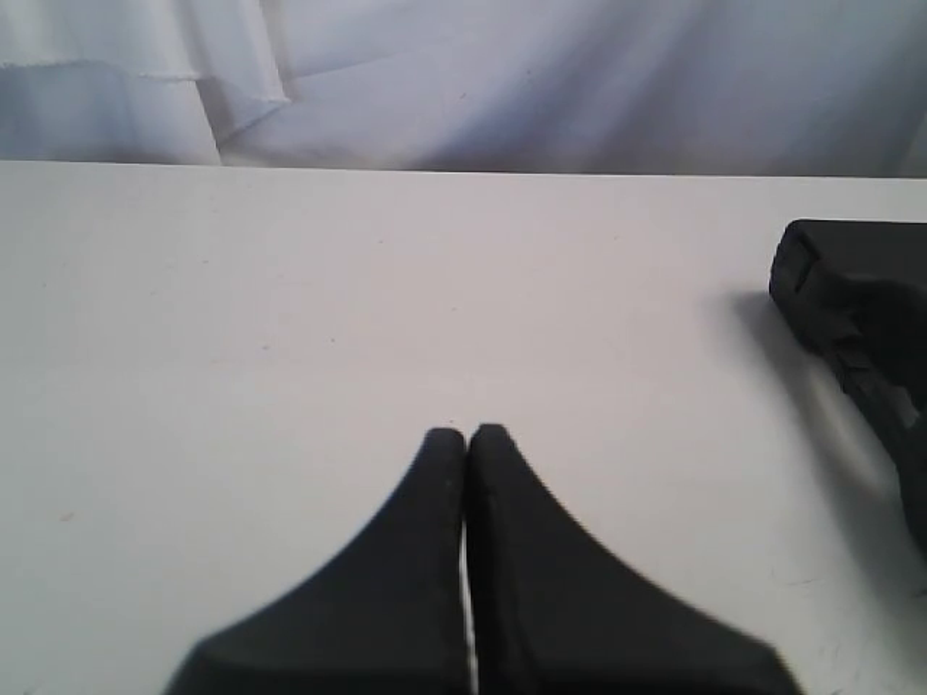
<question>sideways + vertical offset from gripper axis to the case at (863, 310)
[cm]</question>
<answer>The gripper should go 22.8 centimeters right and 6.9 centimeters down.</answer>
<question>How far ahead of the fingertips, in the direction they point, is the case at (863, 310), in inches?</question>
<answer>Roughly 11.2 inches ahead of the tips.</answer>
